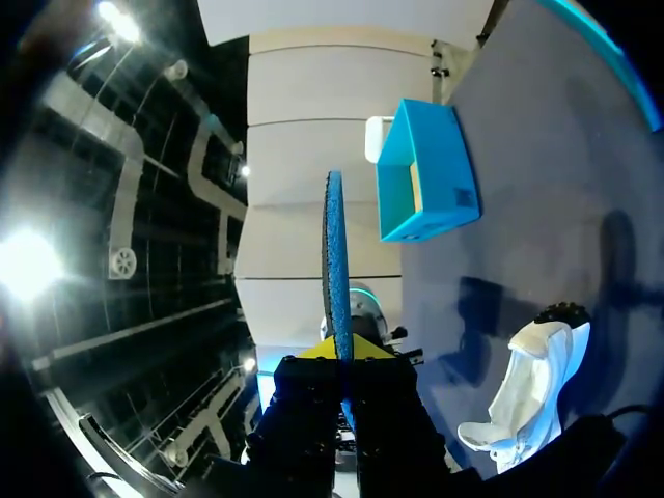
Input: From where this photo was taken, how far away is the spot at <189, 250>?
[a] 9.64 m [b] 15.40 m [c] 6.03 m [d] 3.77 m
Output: [d]
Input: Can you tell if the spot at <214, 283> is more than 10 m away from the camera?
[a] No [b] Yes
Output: [a]
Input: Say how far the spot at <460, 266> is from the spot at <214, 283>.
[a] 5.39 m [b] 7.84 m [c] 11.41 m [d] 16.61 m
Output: [a]
